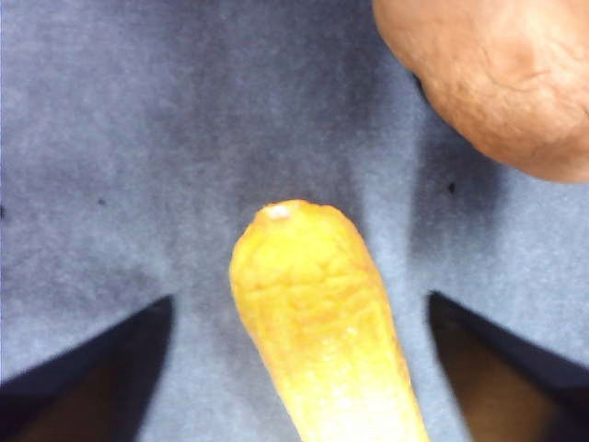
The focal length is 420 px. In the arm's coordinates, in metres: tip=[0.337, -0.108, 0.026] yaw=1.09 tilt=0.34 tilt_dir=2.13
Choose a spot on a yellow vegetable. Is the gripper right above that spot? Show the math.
Yellow vegetable: pixel (322, 323)
Going straight down, the gripper lands at: (301, 306)
Error right in the image ≈ 0.001 m
Error up in the image ≈ 0.002 m
Image right, in the arm's axes = (cos(yaw), sin(yaw)) = (cos(1.09), sin(1.09)) = (0.462, 0.887)
Image up, in the arm's axes = (-sin(yaw), cos(yaw)) = (-0.887, 0.462)
Move = error right × image right + error up × image up = 0.001 × (0.462, 0.887) + 0.002 × (-0.887, 0.462) = (-0.001, 0.002) m
New position = tip + move = (0.337, -0.108) + (-0.001, 0.002) = (0.336, -0.106) m
Length of the move = √((-0.001)² + 0.002²) = 0.002 m
Lined up (within 0.02 m)? 0.002 < 0.02, so yes
